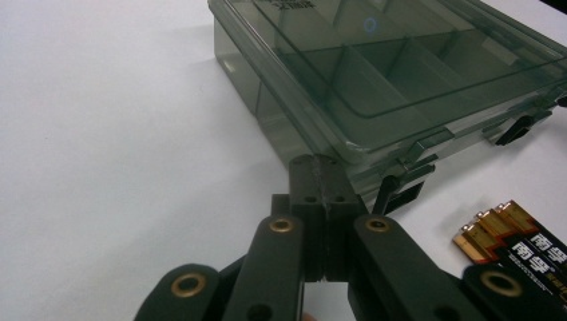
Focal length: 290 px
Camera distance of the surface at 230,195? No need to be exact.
5 inches
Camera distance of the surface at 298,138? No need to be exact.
4 inches
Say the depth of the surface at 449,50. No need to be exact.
8 inches
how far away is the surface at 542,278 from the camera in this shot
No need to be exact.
5 inches
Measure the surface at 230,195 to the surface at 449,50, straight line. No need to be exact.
7 inches
